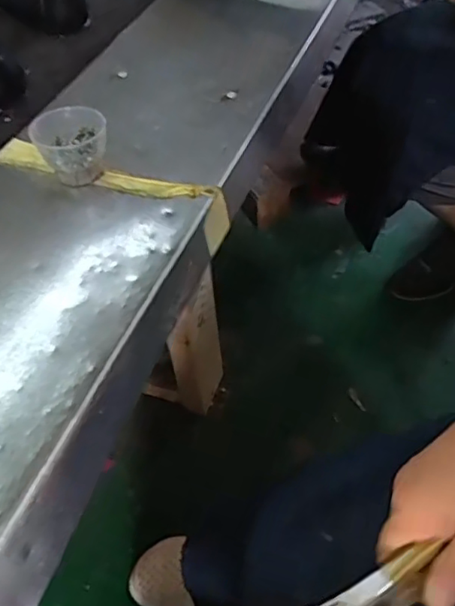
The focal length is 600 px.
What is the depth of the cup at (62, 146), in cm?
53.8
